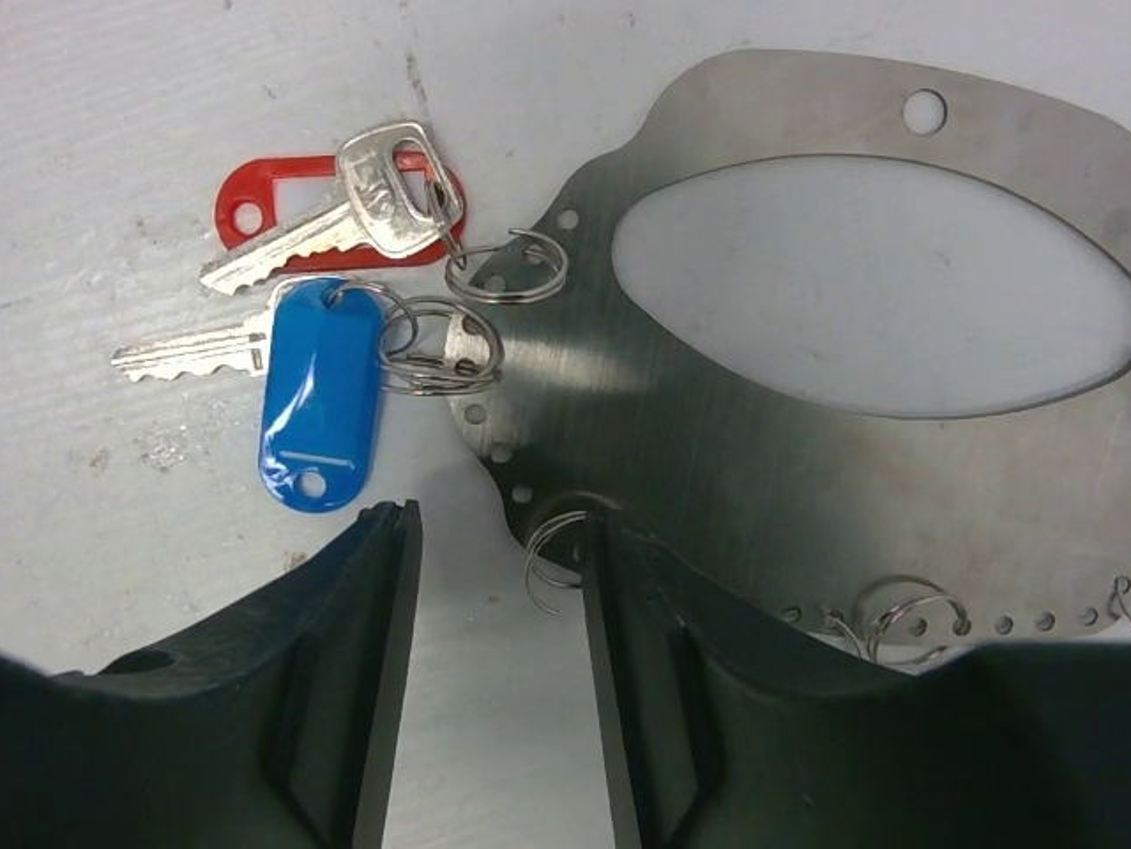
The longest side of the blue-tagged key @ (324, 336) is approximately 1.9 in.
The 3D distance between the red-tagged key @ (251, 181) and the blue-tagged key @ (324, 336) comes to 1.3 in.
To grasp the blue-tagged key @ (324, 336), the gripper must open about 0.9 in.
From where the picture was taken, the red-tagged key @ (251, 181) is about 6.0 in away.
